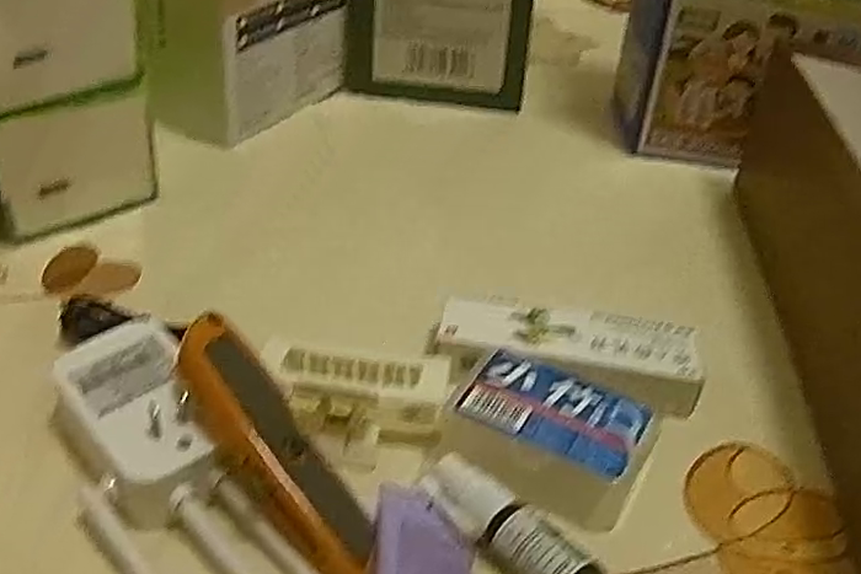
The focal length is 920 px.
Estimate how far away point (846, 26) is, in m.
0.535
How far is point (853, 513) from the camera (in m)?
0.385
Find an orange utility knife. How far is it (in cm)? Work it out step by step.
Location: (239, 406)
Edges: (248, 487), (311, 444)
Apparent span = sqrt((311 - 248)^2 + (487 - 444)^2) = 76 px
True span ≈ 3.0 cm
Depth = focal length * true span / apparent span = 920 * 3.0 / 76 = 36.3 cm
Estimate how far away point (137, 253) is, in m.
0.487
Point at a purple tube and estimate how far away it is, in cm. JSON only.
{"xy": [423, 561], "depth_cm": 33.9}
